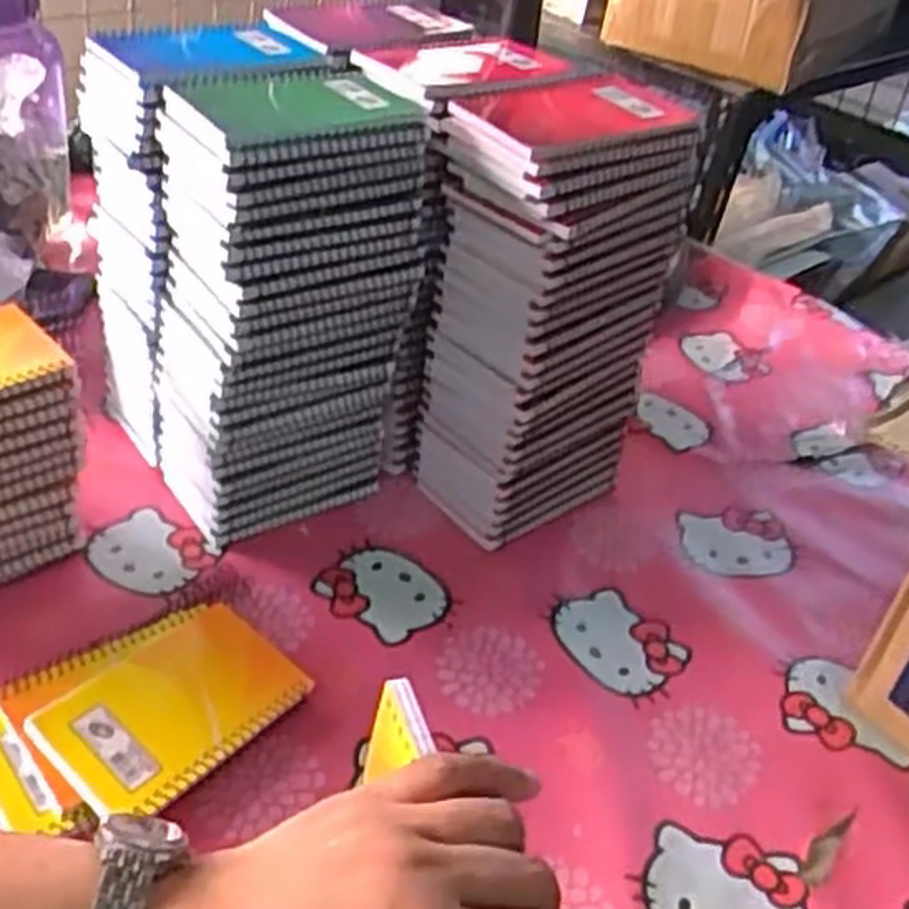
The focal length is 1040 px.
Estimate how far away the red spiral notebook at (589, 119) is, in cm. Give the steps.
Endpoints: (449, 105), (699, 121)
Physical size: about 15.2 cm
Size in the image = sqrt((699 - 449)^2 + (121 - 105)^2) = 251 px
Depth = focal length * physical size / size in the image = 1040 * 15.2 / 251 = 63.0 cm
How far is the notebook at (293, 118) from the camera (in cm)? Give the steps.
Endpoints: (180, 126), (415, 103)
Physical size: about 13.8 cm
Size in the image = sqrt((415 - 180)^2 + (126 - 103)^2) = 236 px
Depth = focal length * physical size / size in the image = 1040 * 13.8 / 236 = 60.8 cm
